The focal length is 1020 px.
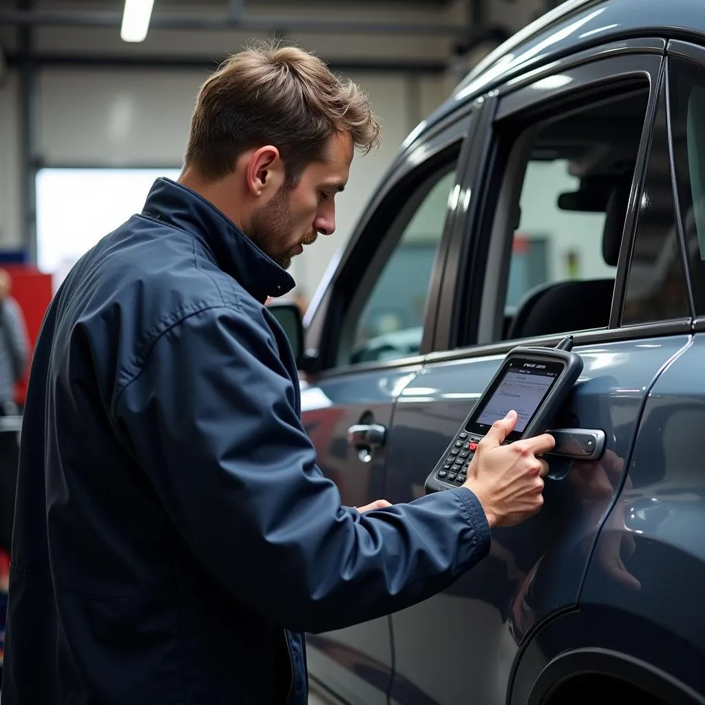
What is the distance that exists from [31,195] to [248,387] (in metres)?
12.2

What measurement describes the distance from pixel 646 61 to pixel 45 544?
1166 mm

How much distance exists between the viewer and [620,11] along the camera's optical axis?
5.37 ft

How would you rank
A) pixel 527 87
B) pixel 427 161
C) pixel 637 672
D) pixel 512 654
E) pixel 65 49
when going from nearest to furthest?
pixel 637 672 < pixel 512 654 < pixel 527 87 < pixel 427 161 < pixel 65 49

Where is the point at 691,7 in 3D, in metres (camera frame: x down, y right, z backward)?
(-0.49, 0.48, -1.46)

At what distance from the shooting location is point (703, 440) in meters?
1.22

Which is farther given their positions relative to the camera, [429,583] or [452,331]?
[452,331]

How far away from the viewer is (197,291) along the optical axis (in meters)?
1.28

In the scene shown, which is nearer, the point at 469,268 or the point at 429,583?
the point at 429,583

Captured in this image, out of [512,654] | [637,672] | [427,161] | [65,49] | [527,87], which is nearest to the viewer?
[637,672]

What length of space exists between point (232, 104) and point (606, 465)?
72cm

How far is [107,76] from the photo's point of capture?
42.7 ft

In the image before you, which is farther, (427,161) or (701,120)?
(427,161)

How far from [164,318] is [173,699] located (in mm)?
499

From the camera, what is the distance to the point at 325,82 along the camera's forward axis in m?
1.52

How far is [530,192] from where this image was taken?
2523mm

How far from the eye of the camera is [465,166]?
7.13ft

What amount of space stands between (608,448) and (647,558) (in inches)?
6.7

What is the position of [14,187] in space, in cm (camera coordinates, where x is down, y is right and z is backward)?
(-206, -422, -1276)

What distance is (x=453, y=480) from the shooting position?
156 cm

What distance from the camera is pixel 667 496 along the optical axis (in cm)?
126

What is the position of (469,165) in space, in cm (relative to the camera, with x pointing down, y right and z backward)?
(-39, 25, -215)

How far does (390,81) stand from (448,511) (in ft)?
42.5
